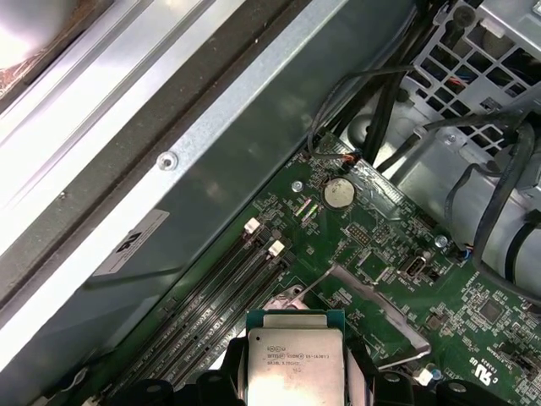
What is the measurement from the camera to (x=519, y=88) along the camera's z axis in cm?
17.3

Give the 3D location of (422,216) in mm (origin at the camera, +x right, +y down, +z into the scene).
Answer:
(101, 6, 221)

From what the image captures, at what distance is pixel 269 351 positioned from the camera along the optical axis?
0.486 feet

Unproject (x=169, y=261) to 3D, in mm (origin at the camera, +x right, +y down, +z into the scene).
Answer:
(-52, 28, 175)

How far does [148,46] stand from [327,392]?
0.889ft

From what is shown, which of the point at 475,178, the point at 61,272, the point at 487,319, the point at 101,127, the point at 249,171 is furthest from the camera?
the point at 101,127

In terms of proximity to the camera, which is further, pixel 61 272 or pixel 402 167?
pixel 402 167

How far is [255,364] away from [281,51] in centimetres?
12.7

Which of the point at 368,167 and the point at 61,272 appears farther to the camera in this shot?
the point at 368,167

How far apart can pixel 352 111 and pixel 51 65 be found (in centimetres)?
24.1

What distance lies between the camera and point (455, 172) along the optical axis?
239 millimetres

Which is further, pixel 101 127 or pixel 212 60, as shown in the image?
pixel 101 127

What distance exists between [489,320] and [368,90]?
17.7cm

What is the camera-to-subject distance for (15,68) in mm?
262

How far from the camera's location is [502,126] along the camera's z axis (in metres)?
0.196

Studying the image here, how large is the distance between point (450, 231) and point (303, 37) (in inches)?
7.30

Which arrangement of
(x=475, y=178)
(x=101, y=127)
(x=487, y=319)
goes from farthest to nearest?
(x=101, y=127), (x=475, y=178), (x=487, y=319)

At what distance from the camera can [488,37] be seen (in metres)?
0.165

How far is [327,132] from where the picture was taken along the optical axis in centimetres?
23.2

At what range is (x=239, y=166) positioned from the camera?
147 millimetres

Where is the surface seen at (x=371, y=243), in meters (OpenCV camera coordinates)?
(0.067, 0.023, 0.221)

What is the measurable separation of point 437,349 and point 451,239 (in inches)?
2.79

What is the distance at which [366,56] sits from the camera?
20.3 cm
